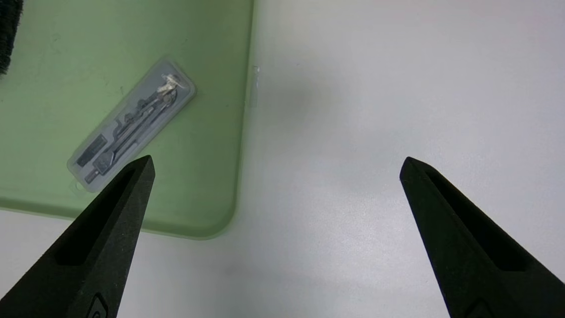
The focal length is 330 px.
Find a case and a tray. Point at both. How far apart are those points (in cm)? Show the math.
Case: pixel (130, 125), depth ≈ 25.6 cm
Tray: pixel (206, 149), depth ≈ 26.2 cm
Offset across the image ≈ 6.2 cm
Depth offset = 26.2 − 25.6 = 0.6 cm
Total distance = √(offset across the image² + depth offset²) = √(6.2² + 0.6²) = 6.2 cm
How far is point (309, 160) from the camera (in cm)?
25.3
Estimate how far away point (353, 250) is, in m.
0.26
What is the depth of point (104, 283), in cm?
7.9
